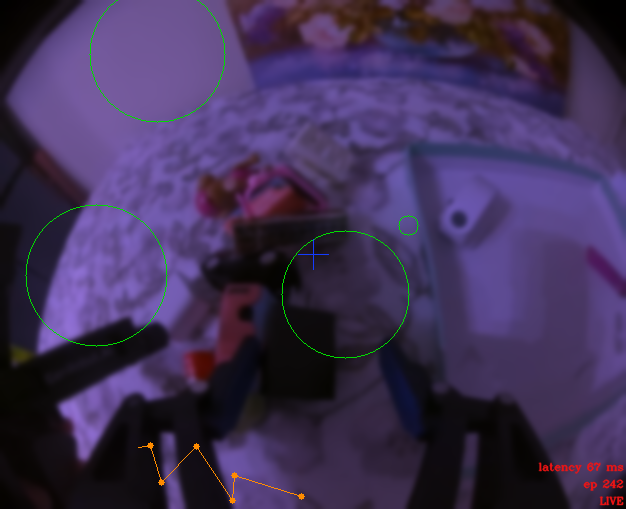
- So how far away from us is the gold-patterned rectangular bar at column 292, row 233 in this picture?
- Close to 154 mm.
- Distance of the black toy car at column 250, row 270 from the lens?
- Depth: 151 mm.
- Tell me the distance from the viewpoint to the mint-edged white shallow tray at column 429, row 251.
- Looks like 127 mm.
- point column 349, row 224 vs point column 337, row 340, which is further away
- I'd go with point column 349, row 224.
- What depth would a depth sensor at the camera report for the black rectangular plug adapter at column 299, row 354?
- 119 mm from the camera.
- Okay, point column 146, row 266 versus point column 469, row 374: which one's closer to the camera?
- Point column 469, row 374 is closer.
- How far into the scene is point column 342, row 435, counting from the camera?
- It's about 123 mm away.
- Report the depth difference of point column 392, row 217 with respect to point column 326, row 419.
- The gap is 44 mm.
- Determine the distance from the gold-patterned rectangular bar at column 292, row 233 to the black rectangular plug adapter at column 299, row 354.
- Somewhere around 77 mm.
